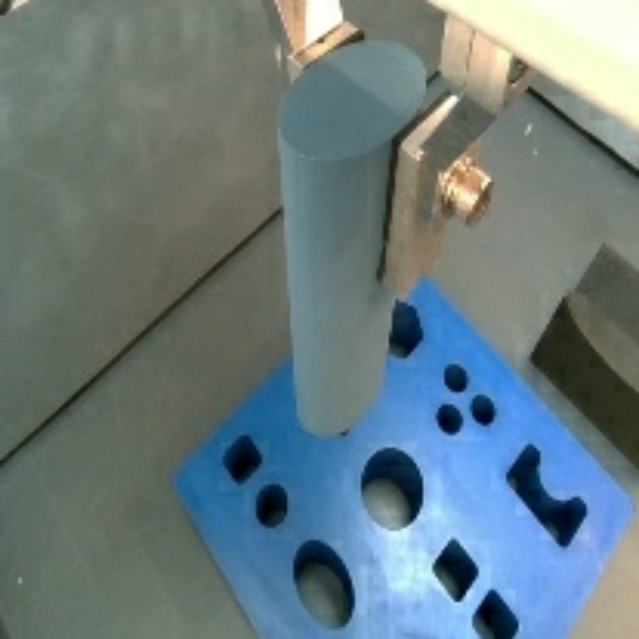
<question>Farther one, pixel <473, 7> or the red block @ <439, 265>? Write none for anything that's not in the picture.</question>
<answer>none</answer>
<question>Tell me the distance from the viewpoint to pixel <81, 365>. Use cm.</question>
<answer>42.3</answer>
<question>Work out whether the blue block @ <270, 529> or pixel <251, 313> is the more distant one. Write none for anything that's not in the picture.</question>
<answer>pixel <251, 313></answer>
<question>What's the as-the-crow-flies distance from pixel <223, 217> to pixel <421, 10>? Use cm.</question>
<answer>35.1</answer>
